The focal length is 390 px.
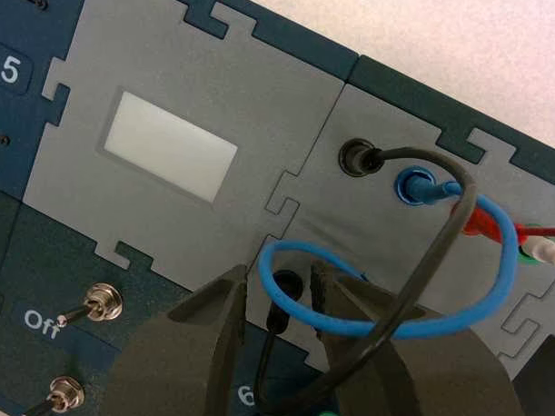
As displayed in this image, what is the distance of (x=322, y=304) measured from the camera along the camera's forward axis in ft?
0.42

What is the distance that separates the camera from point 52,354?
0.17 m

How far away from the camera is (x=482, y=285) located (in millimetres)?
148

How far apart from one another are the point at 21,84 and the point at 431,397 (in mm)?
171

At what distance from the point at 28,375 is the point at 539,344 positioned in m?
0.22

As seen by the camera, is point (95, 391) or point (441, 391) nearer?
point (441, 391)

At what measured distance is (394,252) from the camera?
0.486ft

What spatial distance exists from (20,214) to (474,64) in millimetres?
186

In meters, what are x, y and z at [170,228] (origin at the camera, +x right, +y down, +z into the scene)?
(-0.043, 0.008, 0.154)

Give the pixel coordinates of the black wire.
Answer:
(431, 252)

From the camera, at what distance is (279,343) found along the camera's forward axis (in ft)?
0.52

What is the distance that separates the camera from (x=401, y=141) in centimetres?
13.9

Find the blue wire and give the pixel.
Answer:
(502, 255)

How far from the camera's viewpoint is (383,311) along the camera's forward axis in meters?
0.10

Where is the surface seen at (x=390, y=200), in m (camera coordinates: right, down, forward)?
(0.041, -0.003, 0.144)

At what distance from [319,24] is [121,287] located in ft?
0.43

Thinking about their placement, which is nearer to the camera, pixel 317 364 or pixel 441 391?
pixel 441 391

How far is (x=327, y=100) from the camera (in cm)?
13.8

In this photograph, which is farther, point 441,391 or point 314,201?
point 314,201
